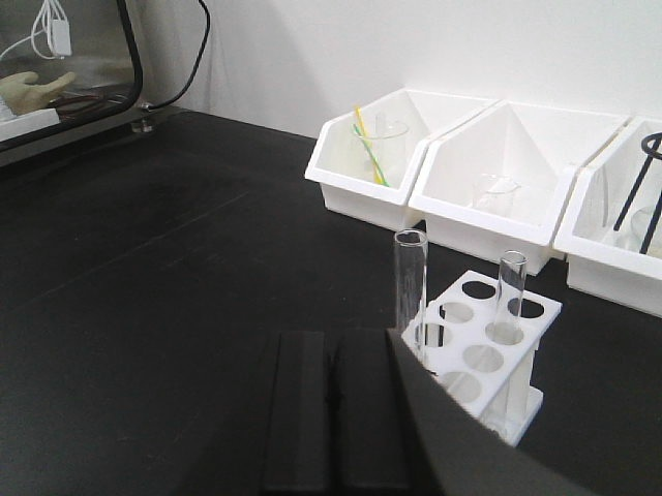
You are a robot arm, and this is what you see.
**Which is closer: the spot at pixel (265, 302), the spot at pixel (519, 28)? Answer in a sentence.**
Between the spot at pixel (519, 28) and the spot at pixel (265, 302), the nearer to the camera turns out to be the spot at pixel (265, 302).

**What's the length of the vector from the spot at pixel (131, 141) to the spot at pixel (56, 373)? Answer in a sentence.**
The distance of the spot at pixel (131, 141) from the spot at pixel (56, 373) is about 655 millimeters.

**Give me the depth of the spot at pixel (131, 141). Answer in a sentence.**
From the lens, the spot at pixel (131, 141) is about 1035 millimeters away.

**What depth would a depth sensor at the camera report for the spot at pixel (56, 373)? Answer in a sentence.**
The spot at pixel (56, 373) is at a depth of 480 millimeters.

